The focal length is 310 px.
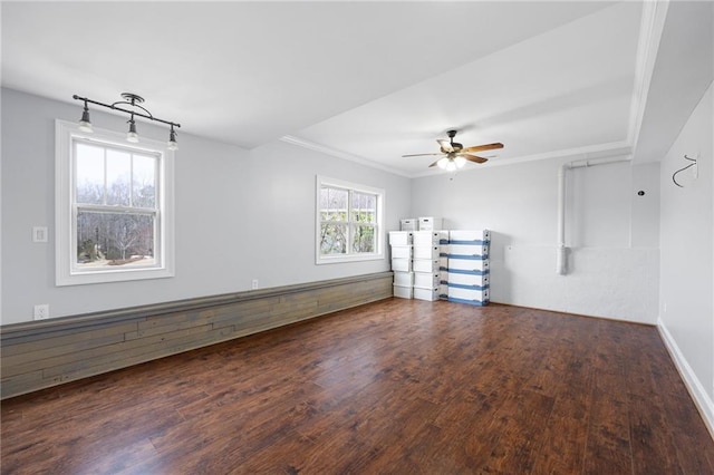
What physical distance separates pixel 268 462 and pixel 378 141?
4048 millimetres

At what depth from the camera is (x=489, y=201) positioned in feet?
19.5

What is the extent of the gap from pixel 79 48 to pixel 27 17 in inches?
10.5

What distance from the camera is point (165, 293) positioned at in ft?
10.8

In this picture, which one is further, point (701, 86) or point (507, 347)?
point (507, 347)

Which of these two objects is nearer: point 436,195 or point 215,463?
point 215,463

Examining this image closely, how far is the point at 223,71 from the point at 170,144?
893mm

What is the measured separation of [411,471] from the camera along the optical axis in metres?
1.65

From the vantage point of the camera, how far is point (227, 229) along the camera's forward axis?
3795 millimetres

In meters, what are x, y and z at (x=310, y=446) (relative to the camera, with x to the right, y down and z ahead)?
(-0.28, 1.25, 1.84)

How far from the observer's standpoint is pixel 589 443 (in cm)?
188

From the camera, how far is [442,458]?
1.74 meters

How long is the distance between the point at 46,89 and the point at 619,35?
14.2ft

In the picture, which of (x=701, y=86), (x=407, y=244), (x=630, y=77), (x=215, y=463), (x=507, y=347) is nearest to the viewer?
(x=215, y=463)

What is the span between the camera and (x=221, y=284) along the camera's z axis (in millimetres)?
3746

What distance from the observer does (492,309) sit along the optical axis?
5344 millimetres

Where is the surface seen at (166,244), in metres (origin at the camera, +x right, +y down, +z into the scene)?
(-2.04, 0.08, 3.30)

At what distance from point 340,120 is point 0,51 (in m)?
2.82

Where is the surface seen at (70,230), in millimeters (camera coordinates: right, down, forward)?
(-2536, -64, 2727)

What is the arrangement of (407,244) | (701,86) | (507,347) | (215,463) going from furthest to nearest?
(407,244) > (507,347) > (701,86) > (215,463)

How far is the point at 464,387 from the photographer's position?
257 cm

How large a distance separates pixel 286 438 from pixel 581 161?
559 centimetres

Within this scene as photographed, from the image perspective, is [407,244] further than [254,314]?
Yes
